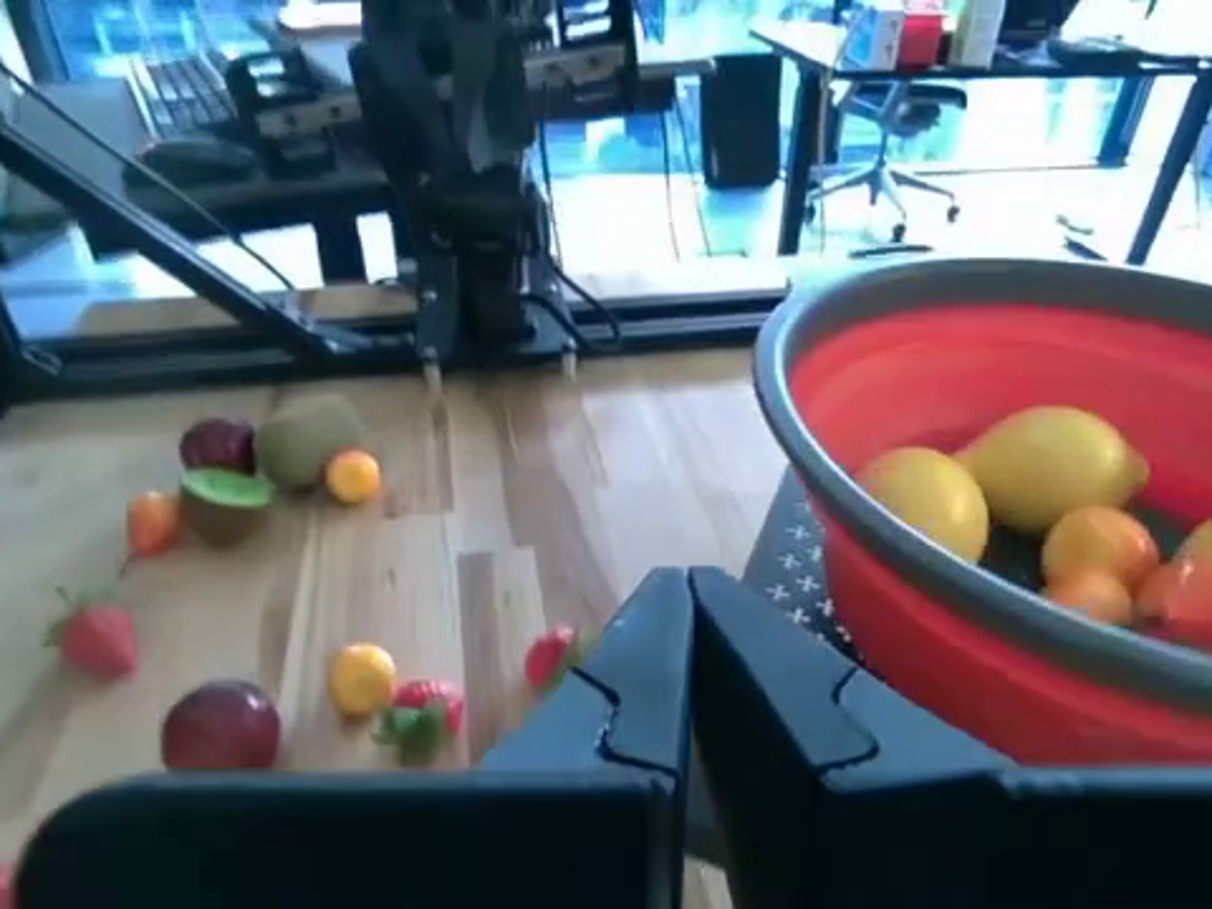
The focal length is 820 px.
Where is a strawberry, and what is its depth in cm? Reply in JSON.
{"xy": [94, 640], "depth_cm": 38.8}
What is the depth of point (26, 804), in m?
0.341
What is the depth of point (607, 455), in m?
0.560
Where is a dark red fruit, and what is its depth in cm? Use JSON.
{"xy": [218, 733], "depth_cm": 32.8}
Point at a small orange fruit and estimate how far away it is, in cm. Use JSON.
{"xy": [1099, 541], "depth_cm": 23.9}
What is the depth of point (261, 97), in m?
0.364
